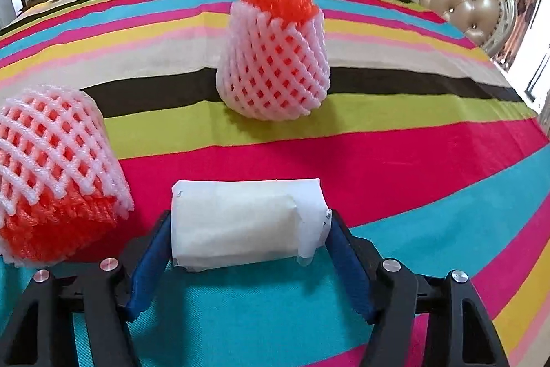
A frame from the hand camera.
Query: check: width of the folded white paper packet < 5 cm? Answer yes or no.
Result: Yes.
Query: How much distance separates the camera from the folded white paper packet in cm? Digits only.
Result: 10
